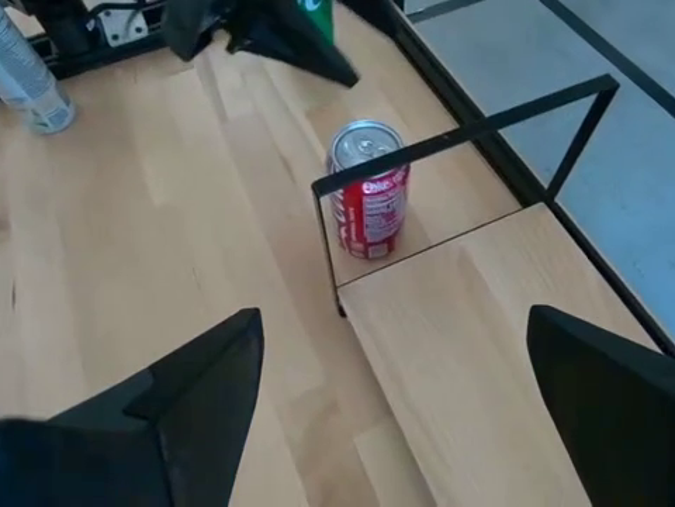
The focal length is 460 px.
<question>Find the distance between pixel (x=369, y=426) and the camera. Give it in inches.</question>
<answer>It's roughly 14.1 inches from the lens.</answer>
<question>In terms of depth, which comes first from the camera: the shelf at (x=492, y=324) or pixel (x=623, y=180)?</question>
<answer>I'd say the shelf at (x=492, y=324).</answer>
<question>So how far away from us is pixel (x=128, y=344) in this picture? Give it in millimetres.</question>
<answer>Roughly 405 millimetres.</answer>
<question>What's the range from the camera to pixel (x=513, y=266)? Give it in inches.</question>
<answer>14.3 inches or so.</answer>
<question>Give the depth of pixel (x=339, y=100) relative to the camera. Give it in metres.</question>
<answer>About 0.530 metres.</answer>
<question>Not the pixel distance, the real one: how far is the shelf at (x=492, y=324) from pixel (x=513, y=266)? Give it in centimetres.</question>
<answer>It comes to 5.4 centimetres.</answer>
